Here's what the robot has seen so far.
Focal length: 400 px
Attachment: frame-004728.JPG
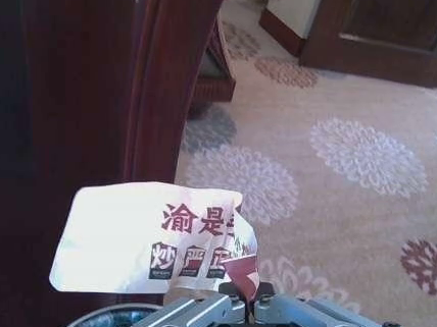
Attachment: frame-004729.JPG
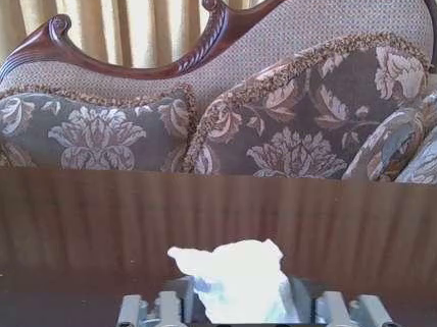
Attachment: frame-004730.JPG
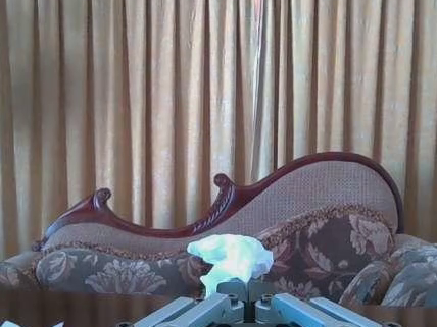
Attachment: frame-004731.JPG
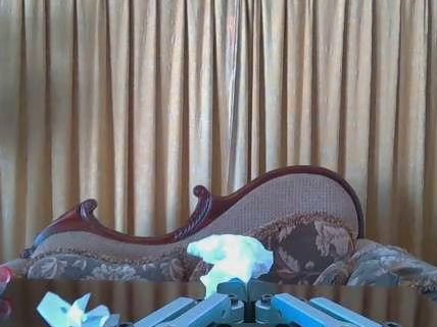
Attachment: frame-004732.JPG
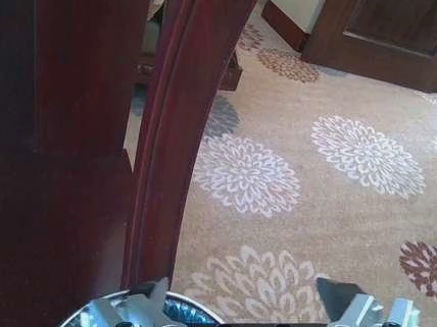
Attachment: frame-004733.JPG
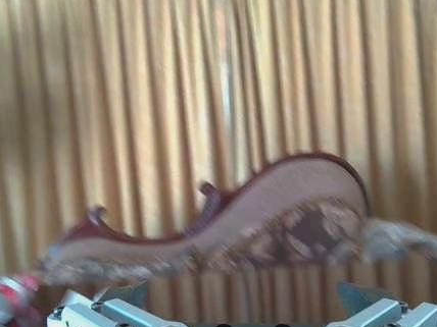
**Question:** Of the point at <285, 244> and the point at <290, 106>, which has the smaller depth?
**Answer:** The point at <285, 244>, I think.

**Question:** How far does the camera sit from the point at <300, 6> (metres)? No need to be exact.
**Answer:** That's 2.6 m.

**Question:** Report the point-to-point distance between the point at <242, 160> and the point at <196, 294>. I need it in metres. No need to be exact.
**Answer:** About 1.9 m apart.

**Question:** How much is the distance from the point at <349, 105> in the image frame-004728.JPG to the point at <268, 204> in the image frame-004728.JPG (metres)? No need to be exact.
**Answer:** I get 0.8 m.

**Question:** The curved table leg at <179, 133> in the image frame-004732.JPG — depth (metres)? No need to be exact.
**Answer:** Approximately 0.5 m.

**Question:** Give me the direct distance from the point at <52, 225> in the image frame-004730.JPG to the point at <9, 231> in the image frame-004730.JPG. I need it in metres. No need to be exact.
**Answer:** Around 0.8 m.

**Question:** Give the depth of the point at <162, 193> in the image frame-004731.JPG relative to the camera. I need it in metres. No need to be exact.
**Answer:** The camera is 2.6 m from the point at <162, 193> in the image frame-004731.JPG.

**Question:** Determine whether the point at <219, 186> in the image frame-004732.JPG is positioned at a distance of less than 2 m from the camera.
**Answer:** yes

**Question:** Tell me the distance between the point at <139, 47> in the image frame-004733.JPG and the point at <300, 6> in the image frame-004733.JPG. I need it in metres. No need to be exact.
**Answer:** About 1.1 m, straight-line.

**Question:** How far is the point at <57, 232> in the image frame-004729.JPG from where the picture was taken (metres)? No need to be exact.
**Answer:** Approximately 0.3 m.

